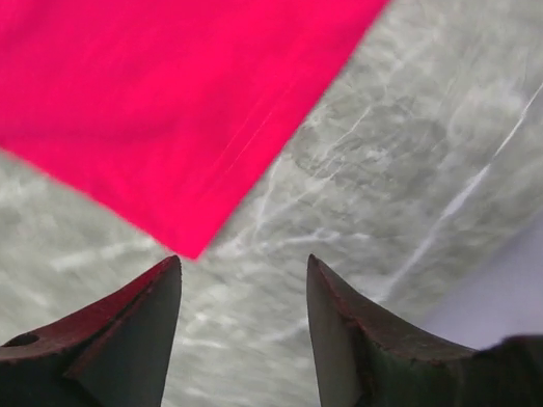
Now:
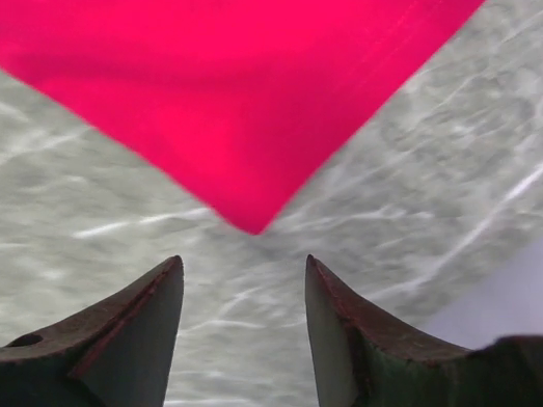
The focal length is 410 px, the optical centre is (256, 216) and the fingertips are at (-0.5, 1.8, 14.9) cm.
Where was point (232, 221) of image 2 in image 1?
[174, 249]
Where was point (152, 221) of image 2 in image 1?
[112, 251]
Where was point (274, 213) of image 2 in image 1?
[212, 240]
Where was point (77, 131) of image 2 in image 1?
[42, 182]
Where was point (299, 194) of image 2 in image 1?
[231, 222]
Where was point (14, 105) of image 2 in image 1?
out of view
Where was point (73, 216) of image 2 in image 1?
[48, 250]
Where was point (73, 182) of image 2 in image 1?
[45, 222]
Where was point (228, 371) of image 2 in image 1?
[206, 389]
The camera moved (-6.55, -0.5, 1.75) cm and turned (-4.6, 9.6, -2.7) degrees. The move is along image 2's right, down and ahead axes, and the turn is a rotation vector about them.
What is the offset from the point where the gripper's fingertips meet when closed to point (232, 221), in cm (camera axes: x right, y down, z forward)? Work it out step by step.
In image 1: (174, 249)
Lens distortion: small
With the camera's turn undone = (174, 249) rotated by (4.6, -9.6, 2.7) degrees = (99, 211)
Parallax in x = 99 − 232 = -133 px
Pixels from centre = 99 − 256 = -157 px
Depth = (focal length × move right − pixels from centre × move ahead) / parallax = (410 × (-6.55) − (-157) × 1.75) / (-133) = (-2685.5 − (-274.75)) / (-133) = -2410.75 / (-133) = 18.1 cm
Right of the camera = (x − centre x) × depth / focal length = (232 − 256) × 18.1 / 410 = -1.1 cm
Down from the camera = (y − centre y) × depth / focal length = (221 − 216) × 18.1 / 410 = 0.2 cm
From the fingertips = (right, down, depth) − fingertips = (-1.1, 0.2, 18.1) − (-0.5, 1.8, 14.9) = (-0.6, -1.6, 3.2) cm
Between the fingers? no
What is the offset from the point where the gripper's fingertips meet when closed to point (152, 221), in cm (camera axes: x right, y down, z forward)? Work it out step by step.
In image 1: (112, 251)
Lens distortion: small
With the camera's turn undone = (112, 251) rotated by (4.6, -9.6, 2.7) degrees = (29, 210)
Parallax in x = 29 − 152 = -123 px
Pixels from centre = 29 − 256 = -227 px
Depth = (focal length × move right − pixels from centre × move ahead) / parallax = (410 × (-6.55) − (-227) × 1.75) / (-123) = (-2685.5 − (-397.25)) / (-123) = -2288.25 / (-123) = 18.6 cm
Right of the camera = (x − centre x) × depth / focal length = (152 − 256) × 18.6 / 410 = -4.7 cm
Down from the camera = (y − centre y) × depth / focal length = (221 − 216) × 18.6 / 410 = 0.2 cm
From the fingertips = (right, down, depth) − fingertips = (-4.7, 0.2, 18.6) − (-0.5, 1.8, 14.9) = (-4.2, -1.6, 3.7) cm
Between the fingers? no
